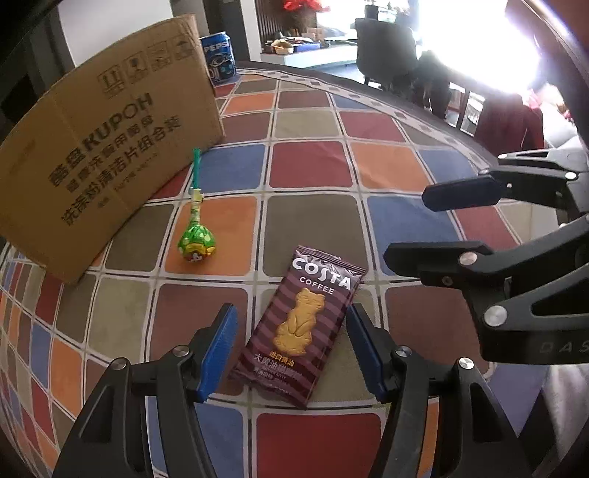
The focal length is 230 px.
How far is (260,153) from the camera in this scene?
7.97 inches

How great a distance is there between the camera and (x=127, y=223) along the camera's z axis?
0.575 feet

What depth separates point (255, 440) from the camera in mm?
92

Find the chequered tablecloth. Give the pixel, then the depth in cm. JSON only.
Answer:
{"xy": [313, 166], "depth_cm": 18.8}

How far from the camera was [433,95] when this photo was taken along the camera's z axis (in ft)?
1.161

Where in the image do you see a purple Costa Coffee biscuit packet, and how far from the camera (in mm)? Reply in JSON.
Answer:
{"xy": [302, 331], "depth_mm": 114}

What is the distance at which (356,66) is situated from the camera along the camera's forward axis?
219.0 cm

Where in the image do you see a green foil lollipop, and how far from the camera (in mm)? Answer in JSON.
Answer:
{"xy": [197, 241], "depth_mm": 133}

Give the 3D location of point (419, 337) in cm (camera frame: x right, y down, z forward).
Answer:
(7.6, 5.2, 11.2)

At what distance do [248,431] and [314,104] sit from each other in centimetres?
33.4

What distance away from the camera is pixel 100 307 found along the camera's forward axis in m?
0.135

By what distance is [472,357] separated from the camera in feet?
0.323

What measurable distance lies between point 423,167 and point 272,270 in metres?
0.173

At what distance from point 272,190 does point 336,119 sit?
0.135 meters

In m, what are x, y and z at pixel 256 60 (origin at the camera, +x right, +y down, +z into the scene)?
(-0.400, -2.153, 1.875)

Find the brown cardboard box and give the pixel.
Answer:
[103, 147]

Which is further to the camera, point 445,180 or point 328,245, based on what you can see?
point 445,180

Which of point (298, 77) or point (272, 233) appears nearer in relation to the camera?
point (272, 233)

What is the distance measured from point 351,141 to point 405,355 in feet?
0.662

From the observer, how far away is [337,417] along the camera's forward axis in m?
0.096

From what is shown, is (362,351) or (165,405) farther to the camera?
(362,351)
